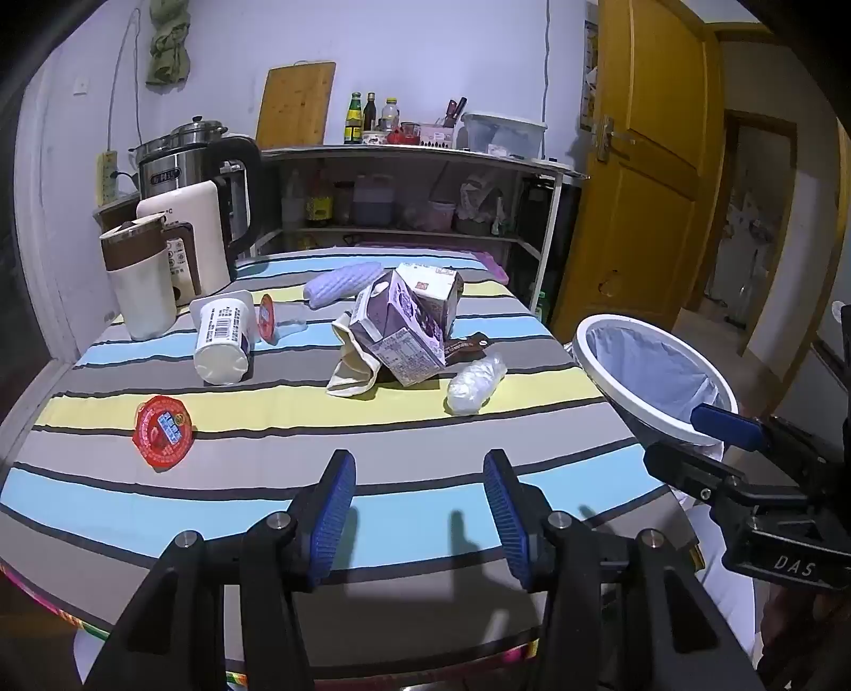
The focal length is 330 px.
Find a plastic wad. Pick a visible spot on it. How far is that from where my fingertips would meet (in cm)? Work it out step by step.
Where the fingertips would meet: at (421, 454), depth ≈ 13.1 cm
Plastic wad: at (475, 386), depth ≈ 22.7 cm
Ahead = object depth - fingertip depth = 22.7 - 13.1 = 9.6 cm
Right of the fingertips ≈ 3.8 cm
Down from the fingertips ≈ -2.3 cm
Straight-line distance = sqrt(ahead^2 + right^2 + down^2) = sqrt(9.6^2 + 3.8^2 + (-2.3)^2) = 10.6 cm
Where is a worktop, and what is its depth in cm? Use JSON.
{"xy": [266, 478], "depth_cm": 16.7}
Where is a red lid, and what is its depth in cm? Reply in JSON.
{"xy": [162, 430], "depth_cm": 15.3}
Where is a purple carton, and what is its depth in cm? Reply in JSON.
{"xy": [399, 330], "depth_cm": 20.8}
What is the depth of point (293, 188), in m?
1.020
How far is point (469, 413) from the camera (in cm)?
22.3
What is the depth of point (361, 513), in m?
0.159
